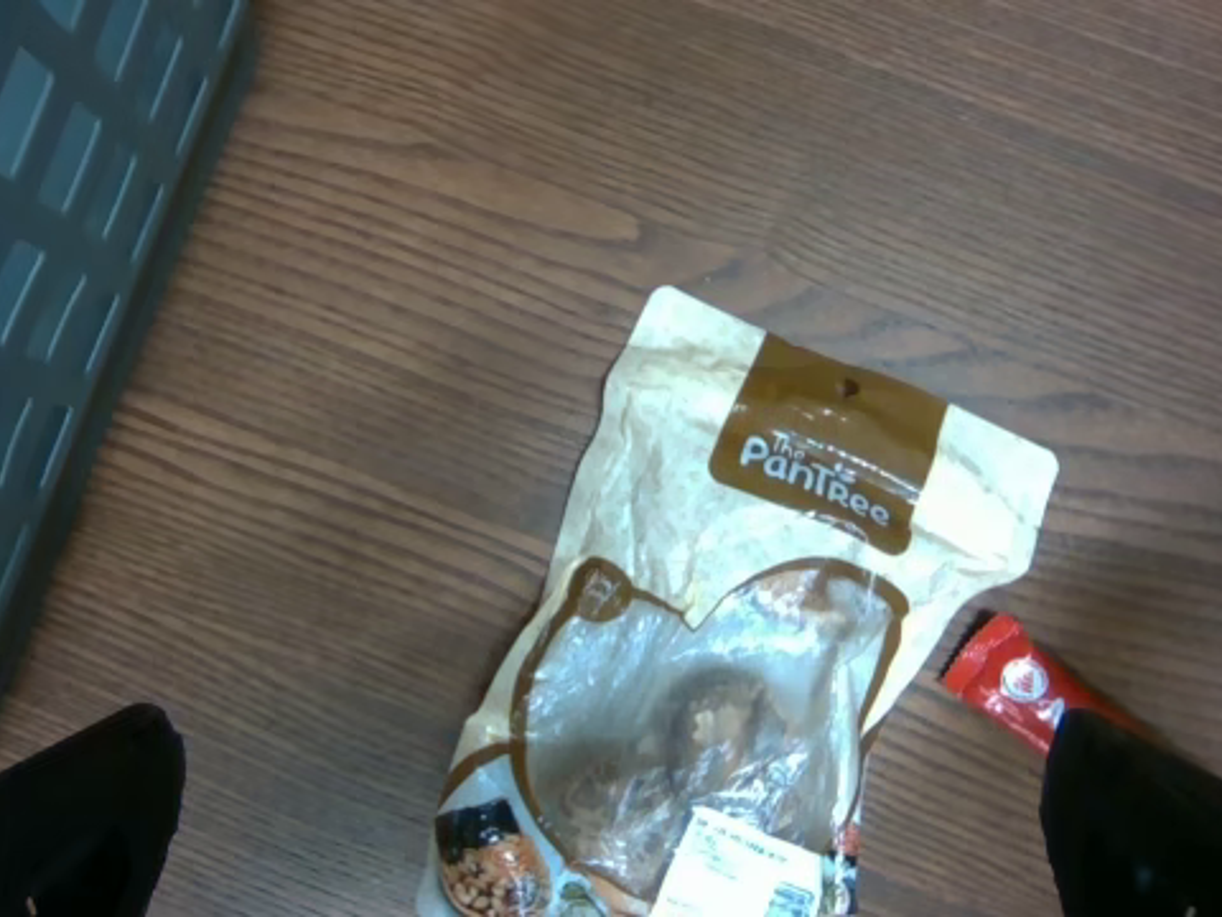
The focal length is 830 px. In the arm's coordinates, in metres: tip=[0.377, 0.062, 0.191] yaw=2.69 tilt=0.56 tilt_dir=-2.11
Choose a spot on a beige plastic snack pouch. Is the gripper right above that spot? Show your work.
Beige plastic snack pouch: at (800, 505)
Spot straight below the gripper: (569, 617)
Gap right in the picture ~ 0.073 m
Gap up in the picture ~ 0.038 m
Picture right, in the arm's axes = (cos(yaw), sin(yaw)) = (cos(2.69), sin(2.69)) = (-0.900, 0.436)
Picture up, in the arm's axes = (-sin(yaw), cos(yaw)) = (-0.436, -0.900)
Move = gap right * picture right + gap up * picture up = 0.073 * (-0.900, 0.436) + 0.038 * (-0.436, -0.900) = (-0.082, -0.002) m
Target = tip + move = (0.377, 0.062) + (-0.082, -0.002) = (0.295, 0.060) m
Length of the move = sqrt((-0.082)**2 + (-0.002)**2) = 0.082 m
Lined up (within 0.02 m)? 0.082 >= 0.02, so no
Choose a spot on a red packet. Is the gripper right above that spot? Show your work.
Red packet: at (1004, 676)
Spot straight below the gripper: (569, 617)
Gap right in the picture ~ 0.153 m
Gap up in the picture ~ -0.020 m
Picture right, in the arm's axes = (cos(yaw), sin(yaw)) = (cos(2.69), sin(2.69)) = (-0.900, 0.436)
Picture up, in the arm's axes = (-sin(yaw), cos(yaw)) = (-0.436, -0.900)
Move = gap right * picture right + gap up * picture up = 0.153 * (-0.900, 0.436) + (-0.020) * (-0.436, -0.900) = (-0.129, 0.085) m
Target = tip + move = (0.377, 0.062) + (-0.129, 0.085) = (0.248, 0.147) m
Length of the move = sqrt((-0.129)**2 + 0.085**2) = 0.154 m
Lined up (within 0.02 m)? 0.154 >= 0.02, so no
